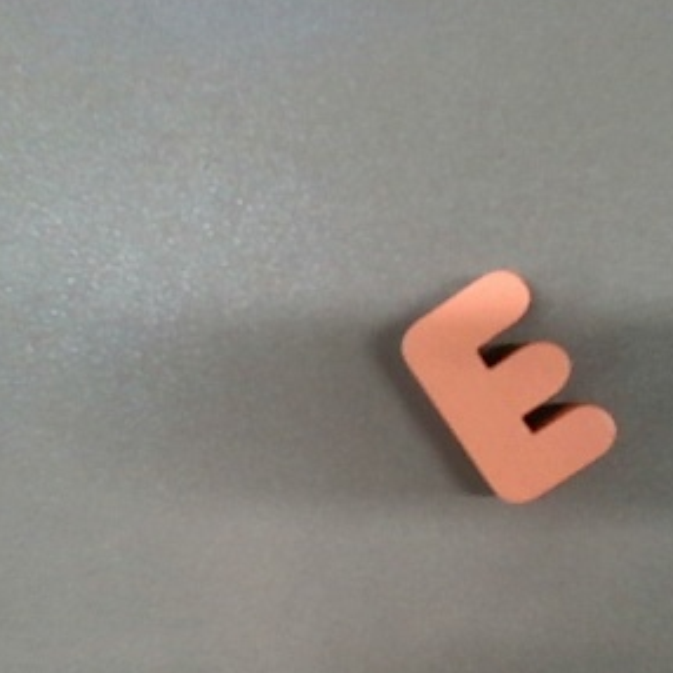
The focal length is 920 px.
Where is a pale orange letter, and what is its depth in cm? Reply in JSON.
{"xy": [478, 396], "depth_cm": 13.4}
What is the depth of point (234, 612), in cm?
14.8
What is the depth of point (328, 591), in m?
0.147
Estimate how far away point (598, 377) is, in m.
0.140
